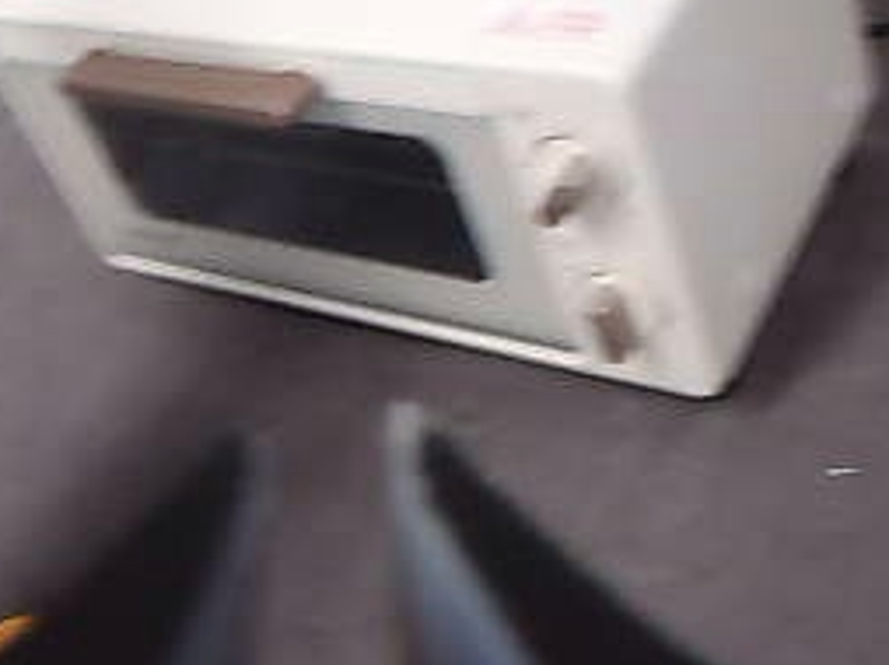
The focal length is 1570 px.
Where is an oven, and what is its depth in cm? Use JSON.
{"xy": [435, 64], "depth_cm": 60.3}
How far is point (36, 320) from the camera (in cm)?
88.9
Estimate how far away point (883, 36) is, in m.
0.84
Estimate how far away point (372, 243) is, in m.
0.72
